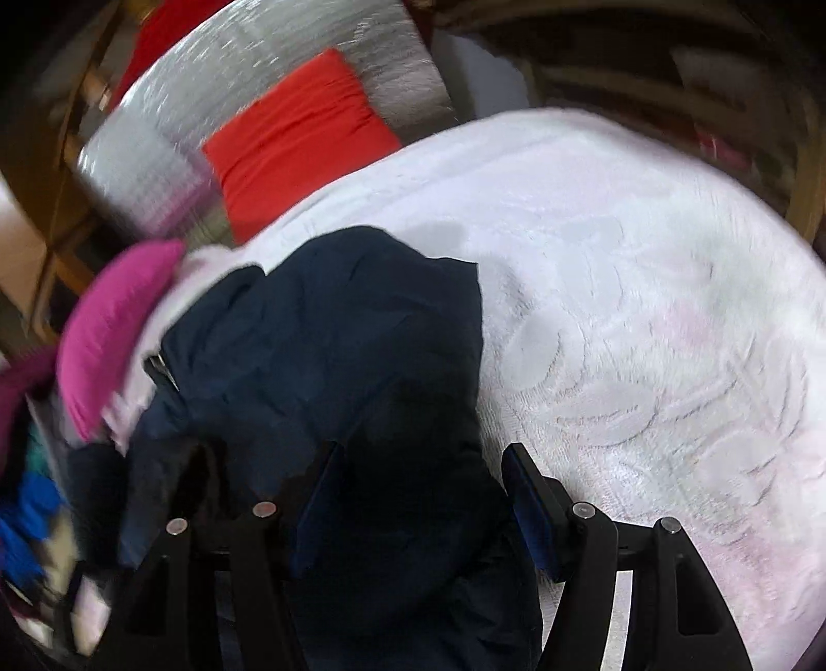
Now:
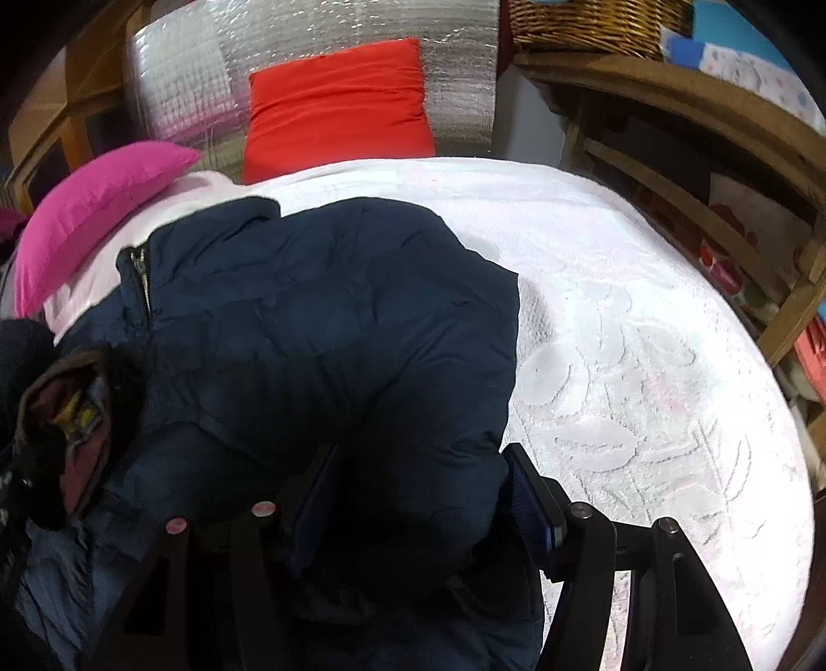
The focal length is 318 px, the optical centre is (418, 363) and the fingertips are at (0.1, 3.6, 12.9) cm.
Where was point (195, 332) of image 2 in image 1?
[221, 412]
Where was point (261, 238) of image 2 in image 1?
[245, 311]
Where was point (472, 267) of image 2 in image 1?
[417, 274]
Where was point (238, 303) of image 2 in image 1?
[241, 378]
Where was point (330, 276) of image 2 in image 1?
[301, 330]
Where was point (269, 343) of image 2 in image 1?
[268, 408]
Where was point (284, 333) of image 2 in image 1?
[279, 393]
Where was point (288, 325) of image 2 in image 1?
[281, 384]
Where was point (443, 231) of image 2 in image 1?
[385, 246]
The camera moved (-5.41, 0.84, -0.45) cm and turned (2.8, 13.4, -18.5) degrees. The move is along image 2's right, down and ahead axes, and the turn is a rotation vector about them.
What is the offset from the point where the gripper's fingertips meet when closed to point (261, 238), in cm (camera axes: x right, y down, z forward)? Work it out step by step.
Match in image 1: (245, 311)
Lens distortion: large, but it mostly cancels out here
Corrected for the turn = (245, 311) rotated by (-2.8, -13.4, 18.5) degrees = (166, 246)
Disparity in x = 166 - 261 = -95 px
Pixels from centre = 166 - 418 = -252 px
Depth = (focal length · move right - pixels from centre · move ahead) / disparity = (318 · (-5.41) - (-252) · (-0.45)) / (-95) = (-1720.38 - 113.4) / (-95) = -1833.78 / (-95) = 19.3 cm
Right of the camera ≈ -11.1 cm
Down from the camera ≈ -8.9 cm
From the fingertips = (right, down, depth) - fingertips = (-11.1, -8.9, 19.3) - (0.1, 3.6, 12.9) = (-11.2, -12.5, 6.4) cm
Between the fingers? no
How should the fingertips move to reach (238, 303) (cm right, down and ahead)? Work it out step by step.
Match in image 1: (241, 378)
Lens distortion: large, but it mostly cancels out here
Corrected for the turn = (241, 378) rotated by (-2.8, -13.4, 18.5) degrees = (131, 317)
Disparity in x = 131 - 238 = -107 px
Pixels from centre = 131 - 418 = -287 px
Depth = (focal length · move right - pixels from centre · move ahead) / disparity = (318 · (-5.41) - (-287) · (-0.45)) / (-107) = (-1720.38 - 129.15) / (-107) = -1849.53 / (-107) = 17.3 cm
Right of the camera ≈ -11.2 cm
Down from the camera ≈ -3.7 cm
From the fingertips = (right, down, depth) - fingertips = (-11.2, -3.7, 17.3) - (0.1, 3.6, 12.9) = (-11.3, -7.3, 4.4) cm
Between the fingers? no
